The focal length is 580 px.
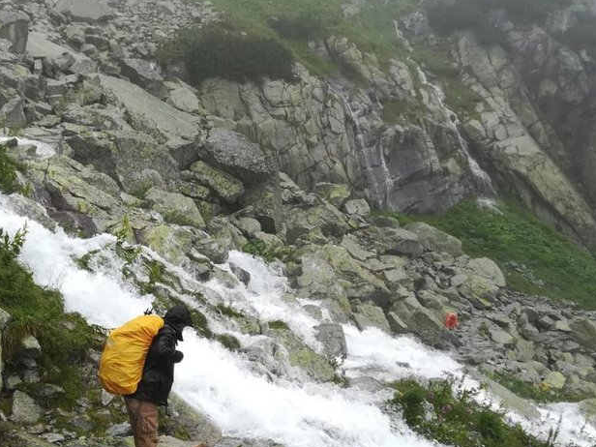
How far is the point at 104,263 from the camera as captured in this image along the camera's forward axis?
1279 cm

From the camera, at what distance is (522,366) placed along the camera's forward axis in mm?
19475

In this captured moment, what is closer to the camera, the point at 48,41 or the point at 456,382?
the point at 456,382

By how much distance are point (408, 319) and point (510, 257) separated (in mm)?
12192

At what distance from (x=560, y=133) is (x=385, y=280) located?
24758mm

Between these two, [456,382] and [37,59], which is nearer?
[456,382]

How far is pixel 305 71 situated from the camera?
3307cm

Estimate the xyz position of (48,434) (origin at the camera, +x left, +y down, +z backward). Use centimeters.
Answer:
(321, 272, -710)

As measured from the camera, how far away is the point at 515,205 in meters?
35.6

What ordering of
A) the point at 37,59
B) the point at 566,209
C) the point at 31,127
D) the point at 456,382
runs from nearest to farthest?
the point at 456,382
the point at 31,127
the point at 37,59
the point at 566,209

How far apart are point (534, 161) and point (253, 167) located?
2167 cm

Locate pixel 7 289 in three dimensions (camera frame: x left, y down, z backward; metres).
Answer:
(4.70, 1.07, -8.93)

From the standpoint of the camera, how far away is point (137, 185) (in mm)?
19326

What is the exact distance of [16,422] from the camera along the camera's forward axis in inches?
281

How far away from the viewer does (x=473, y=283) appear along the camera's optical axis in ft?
82.6

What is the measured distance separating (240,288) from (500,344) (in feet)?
33.1

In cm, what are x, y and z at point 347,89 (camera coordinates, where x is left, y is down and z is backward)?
(-286, -784, -3437)

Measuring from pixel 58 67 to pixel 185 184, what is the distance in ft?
25.2

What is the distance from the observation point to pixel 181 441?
26.6 ft

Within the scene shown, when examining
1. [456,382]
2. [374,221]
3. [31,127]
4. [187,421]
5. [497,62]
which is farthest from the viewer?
[497,62]

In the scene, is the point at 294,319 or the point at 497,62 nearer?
the point at 294,319

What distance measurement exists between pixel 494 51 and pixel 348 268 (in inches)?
1136

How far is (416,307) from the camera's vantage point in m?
20.6
